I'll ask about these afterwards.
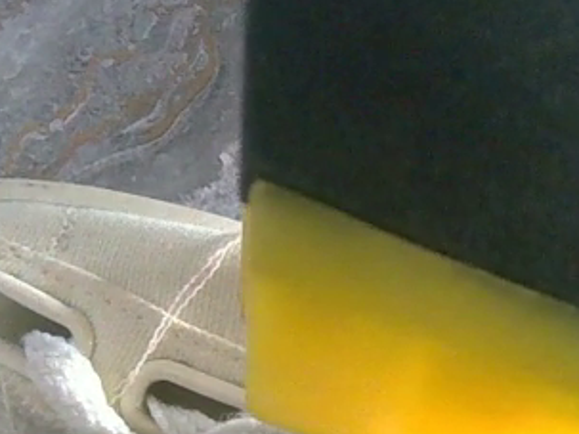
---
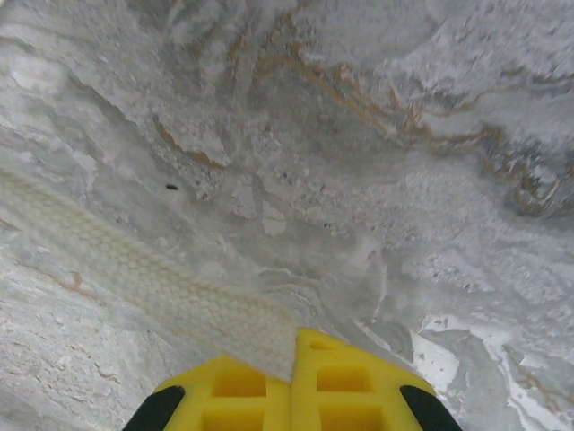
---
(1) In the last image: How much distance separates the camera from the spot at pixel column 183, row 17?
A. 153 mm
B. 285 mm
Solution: A
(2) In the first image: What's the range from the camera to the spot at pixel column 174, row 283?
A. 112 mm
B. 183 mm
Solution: A
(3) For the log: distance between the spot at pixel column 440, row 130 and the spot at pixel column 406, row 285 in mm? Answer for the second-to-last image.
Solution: 10 mm
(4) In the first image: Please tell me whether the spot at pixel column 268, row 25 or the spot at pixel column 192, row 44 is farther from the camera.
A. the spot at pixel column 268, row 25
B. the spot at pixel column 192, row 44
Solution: B
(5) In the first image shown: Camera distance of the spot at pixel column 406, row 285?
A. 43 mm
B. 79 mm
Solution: A
